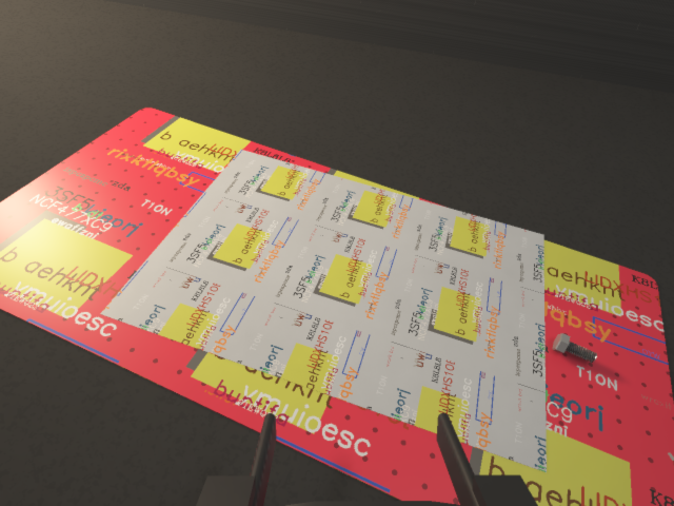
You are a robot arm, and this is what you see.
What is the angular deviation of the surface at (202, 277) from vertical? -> 90 deg
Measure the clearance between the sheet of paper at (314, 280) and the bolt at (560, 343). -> 0.2 inches
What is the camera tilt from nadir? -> 43 deg
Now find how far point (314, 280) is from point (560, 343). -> 7.1 inches
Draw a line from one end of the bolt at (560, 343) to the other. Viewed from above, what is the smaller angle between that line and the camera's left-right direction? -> 27 deg
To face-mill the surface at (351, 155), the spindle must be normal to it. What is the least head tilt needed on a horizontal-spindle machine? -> 90 deg
